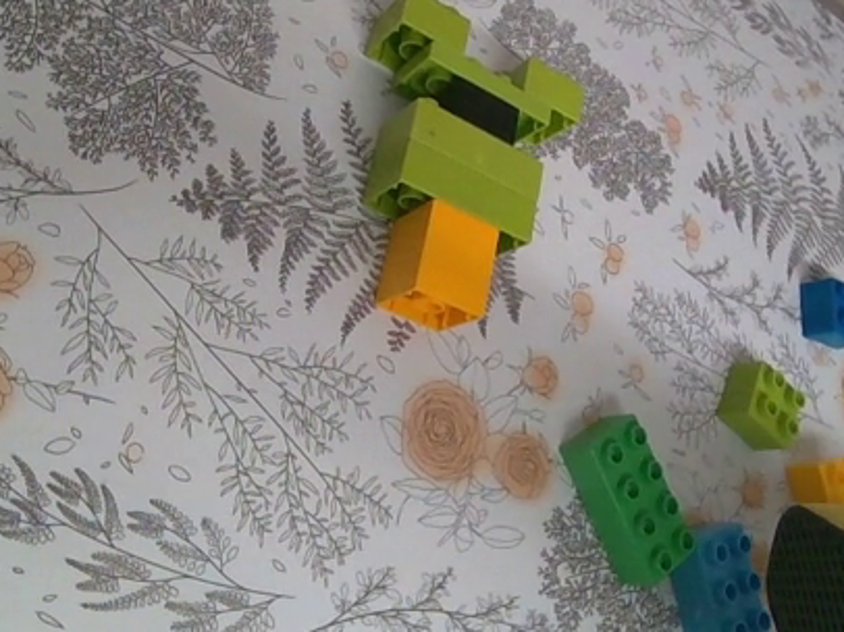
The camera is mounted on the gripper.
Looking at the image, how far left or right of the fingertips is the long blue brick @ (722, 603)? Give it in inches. right by 6.0 in
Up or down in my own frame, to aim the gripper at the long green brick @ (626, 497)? down
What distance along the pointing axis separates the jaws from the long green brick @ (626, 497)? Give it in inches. 7.2 in
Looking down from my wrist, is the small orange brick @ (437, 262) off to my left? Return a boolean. false
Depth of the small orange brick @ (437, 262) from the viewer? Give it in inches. 11.9 in
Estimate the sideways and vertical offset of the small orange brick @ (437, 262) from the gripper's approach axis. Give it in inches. right by 1.1 in, then down by 2.5 in
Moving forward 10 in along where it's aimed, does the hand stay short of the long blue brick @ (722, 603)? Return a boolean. false
